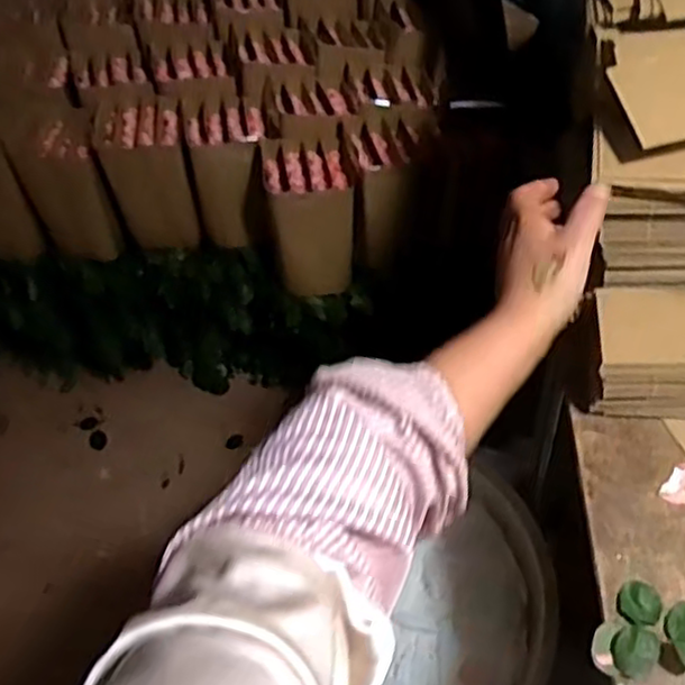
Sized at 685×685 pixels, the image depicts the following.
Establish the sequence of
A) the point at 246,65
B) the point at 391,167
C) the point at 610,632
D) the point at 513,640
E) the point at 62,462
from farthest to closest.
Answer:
the point at 62,462 → the point at 246,65 → the point at 391,167 → the point at 513,640 → the point at 610,632

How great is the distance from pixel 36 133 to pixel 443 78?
2.255ft

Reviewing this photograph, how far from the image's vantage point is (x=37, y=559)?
73.17 inches

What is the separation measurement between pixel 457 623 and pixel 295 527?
729mm

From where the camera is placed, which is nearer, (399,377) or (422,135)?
(399,377)

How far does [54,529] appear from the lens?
72.68 inches

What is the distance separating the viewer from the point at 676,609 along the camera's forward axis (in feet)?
1.955

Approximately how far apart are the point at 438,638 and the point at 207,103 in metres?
0.973

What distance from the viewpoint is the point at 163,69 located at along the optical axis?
1.472 meters

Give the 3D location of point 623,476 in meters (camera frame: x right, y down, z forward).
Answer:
(0.251, 0.120, 0.661)

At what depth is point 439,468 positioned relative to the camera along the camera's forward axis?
0.442 meters

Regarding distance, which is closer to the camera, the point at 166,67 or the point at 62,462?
the point at 166,67

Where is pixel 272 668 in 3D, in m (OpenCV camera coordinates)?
(-0.025, 0.119, 0.277)

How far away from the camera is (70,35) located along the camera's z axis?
1.545 metres

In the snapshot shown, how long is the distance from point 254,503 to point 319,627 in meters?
0.082

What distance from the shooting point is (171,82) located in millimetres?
1452

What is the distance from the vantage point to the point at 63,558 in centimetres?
187.0

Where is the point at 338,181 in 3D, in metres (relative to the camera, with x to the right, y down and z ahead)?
(-0.002, -0.255, 1.284)

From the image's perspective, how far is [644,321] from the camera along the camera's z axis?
0.649m

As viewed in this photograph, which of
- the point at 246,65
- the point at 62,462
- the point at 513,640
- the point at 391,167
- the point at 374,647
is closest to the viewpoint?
the point at 374,647

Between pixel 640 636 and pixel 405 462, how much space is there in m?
0.303

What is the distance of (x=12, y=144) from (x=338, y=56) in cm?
56.4

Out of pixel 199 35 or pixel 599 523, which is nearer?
pixel 599 523
